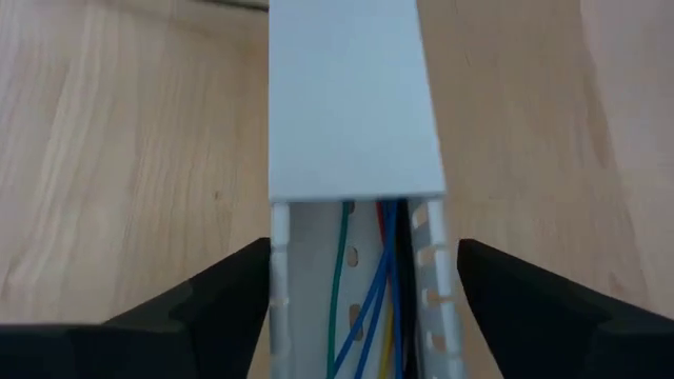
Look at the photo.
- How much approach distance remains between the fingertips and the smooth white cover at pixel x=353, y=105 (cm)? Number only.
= 0.6
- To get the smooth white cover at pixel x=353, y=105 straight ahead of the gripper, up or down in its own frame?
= up
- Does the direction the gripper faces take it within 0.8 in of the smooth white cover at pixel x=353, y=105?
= no
